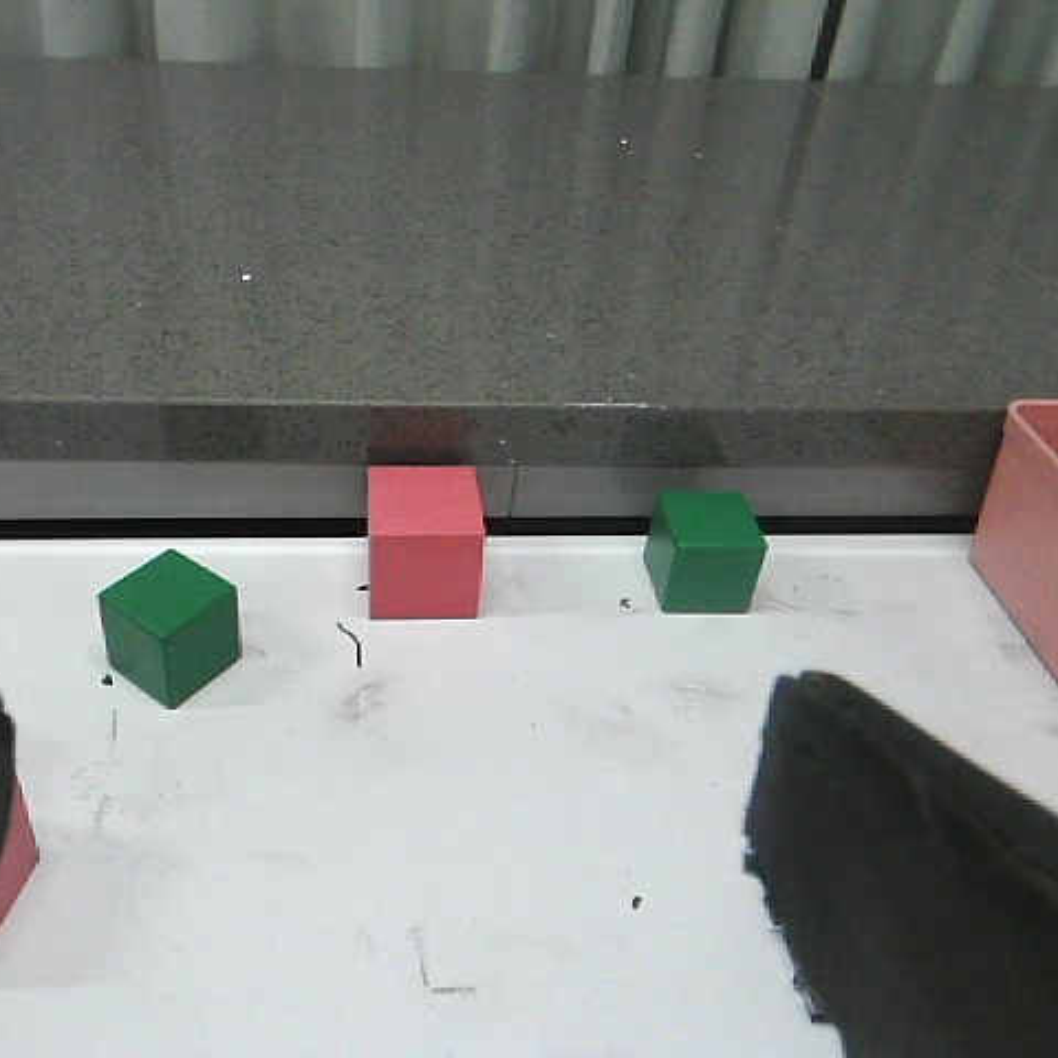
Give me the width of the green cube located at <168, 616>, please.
roughly 7.2 centimetres

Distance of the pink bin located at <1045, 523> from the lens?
roughly 56.0 centimetres

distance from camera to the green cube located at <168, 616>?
roughly 50.9 centimetres

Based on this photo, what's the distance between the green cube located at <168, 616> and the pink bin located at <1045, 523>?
roughly 44.5 centimetres

